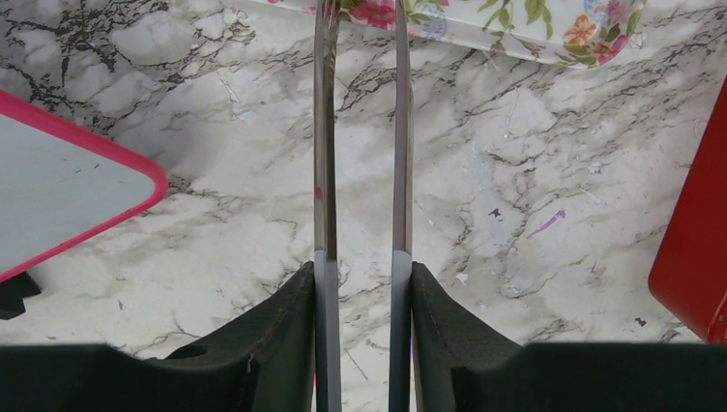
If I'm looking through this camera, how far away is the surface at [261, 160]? About 235 millimeters.
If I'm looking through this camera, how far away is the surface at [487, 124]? About 226 millimeters.
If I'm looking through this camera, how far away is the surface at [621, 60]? About 212 millimeters.
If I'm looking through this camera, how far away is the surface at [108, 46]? About 215 millimeters.
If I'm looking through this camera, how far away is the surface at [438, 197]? About 242 millimeters.
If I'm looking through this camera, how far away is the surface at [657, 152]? About 230 millimeters.
